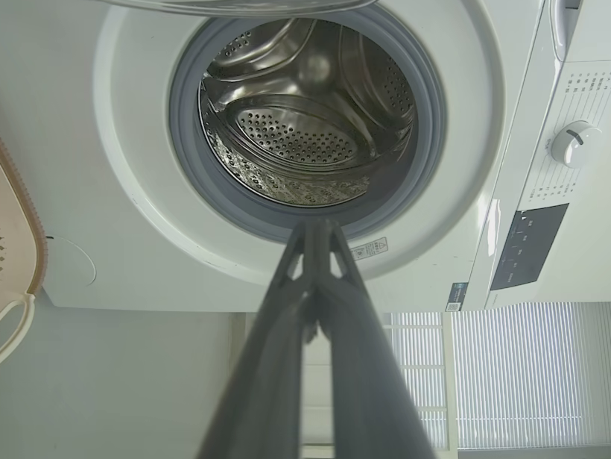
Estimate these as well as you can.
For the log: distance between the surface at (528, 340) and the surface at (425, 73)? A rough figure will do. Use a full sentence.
The surface at (425, 73) lies at a distance from the surface at (528, 340) of about 181 centimeters.
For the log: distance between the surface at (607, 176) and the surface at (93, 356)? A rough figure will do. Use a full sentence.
The surface at (93, 356) lies at a distance from the surface at (607, 176) of about 101 centimeters.
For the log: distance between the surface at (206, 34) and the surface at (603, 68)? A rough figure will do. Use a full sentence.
The surface at (603, 68) lies at a distance from the surface at (206, 34) of about 45 centimeters.
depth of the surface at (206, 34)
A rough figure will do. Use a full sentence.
As far as I can tell, the surface at (206, 34) is 40 centimeters from the camera.
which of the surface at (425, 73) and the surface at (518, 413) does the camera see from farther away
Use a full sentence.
Between the surface at (425, 73) and the surface at (518, 413), the more distant from the lens is the surface at (518, 413).
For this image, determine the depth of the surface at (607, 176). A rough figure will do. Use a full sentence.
Along the camera's viewing axis, the surface at (607, 176) is 48 centimeters out.
